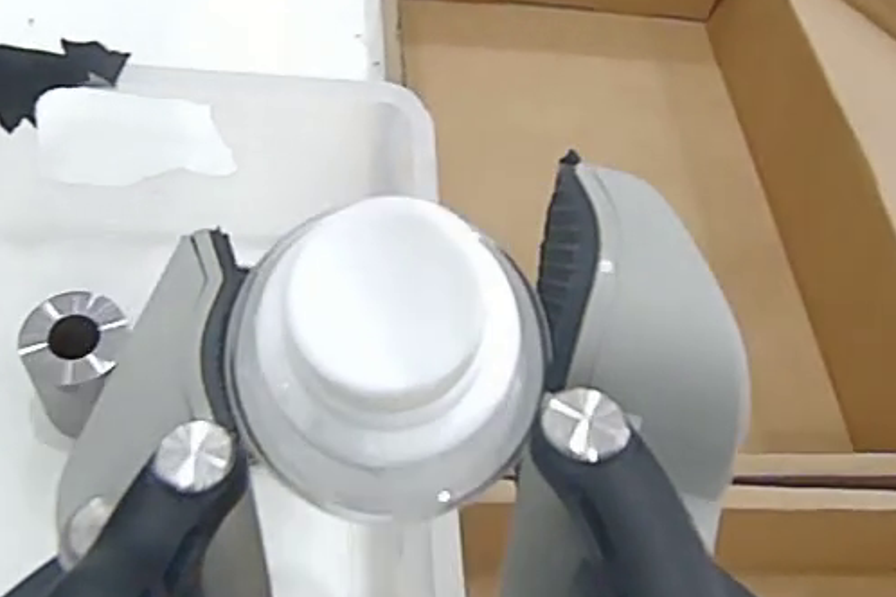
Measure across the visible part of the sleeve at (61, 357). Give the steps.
Real size ≈ 4.2 cm
Edges: (41, 403), (90, 293)
Size in pixels = √((90 − 41)² + (403 − 293)²) = 120 px
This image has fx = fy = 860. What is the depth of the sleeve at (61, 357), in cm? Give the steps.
Distance from the camera = focal length × real size / size in pixels = 860 × 4.2 / 120 = 30.1 cm
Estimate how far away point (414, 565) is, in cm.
25.5
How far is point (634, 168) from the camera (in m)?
0.460
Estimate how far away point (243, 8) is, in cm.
49.2
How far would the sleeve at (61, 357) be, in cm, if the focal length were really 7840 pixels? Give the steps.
Distance from the camera = focal length × real size / size in pixels = 7840 × 4.2 / 120 = 274.4 cm
